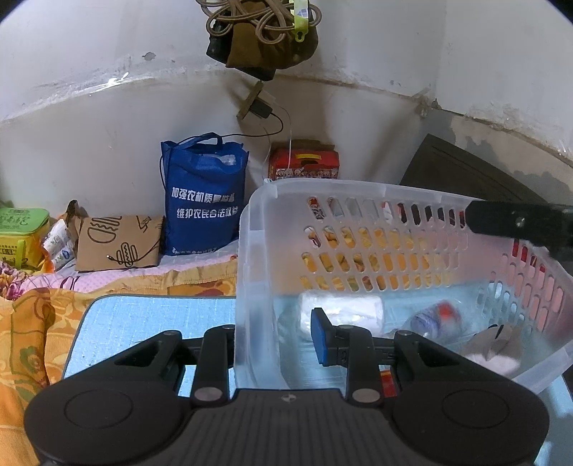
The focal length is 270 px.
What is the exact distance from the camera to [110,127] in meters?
0.604

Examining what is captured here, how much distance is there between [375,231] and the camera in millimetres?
220

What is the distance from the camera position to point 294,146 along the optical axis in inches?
35.52

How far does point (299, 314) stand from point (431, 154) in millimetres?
1131

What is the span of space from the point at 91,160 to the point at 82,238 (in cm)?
25.2

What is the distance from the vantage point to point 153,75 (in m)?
0.571

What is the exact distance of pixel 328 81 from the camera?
0.784 metres

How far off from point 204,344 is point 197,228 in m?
0.723

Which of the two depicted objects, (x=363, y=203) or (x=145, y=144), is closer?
(x=363, y=203)

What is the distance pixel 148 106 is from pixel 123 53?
0.200 metres

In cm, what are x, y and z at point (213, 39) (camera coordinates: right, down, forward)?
(-16.3, -49.3, 44.8)

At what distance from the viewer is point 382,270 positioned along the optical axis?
238 millimetres

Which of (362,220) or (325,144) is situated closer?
(362,220)

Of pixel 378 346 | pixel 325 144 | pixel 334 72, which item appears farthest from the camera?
pixel 325 144

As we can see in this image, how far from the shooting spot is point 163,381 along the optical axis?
64 millimetres

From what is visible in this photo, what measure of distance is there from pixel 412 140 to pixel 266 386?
4.172 ft

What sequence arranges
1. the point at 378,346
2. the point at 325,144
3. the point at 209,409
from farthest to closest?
the point at 325,144, the point at 378,346, the point at 209,409

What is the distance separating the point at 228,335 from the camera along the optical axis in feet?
0.312

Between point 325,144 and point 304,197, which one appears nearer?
point 304,197

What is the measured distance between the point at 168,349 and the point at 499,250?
0.300 m

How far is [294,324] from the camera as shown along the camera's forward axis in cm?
20.8

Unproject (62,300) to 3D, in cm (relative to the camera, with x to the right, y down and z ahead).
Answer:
(-56.3, 11.4, 49.6)

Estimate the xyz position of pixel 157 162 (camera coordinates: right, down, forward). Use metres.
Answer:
(-0.403, -0.291, 0.739)
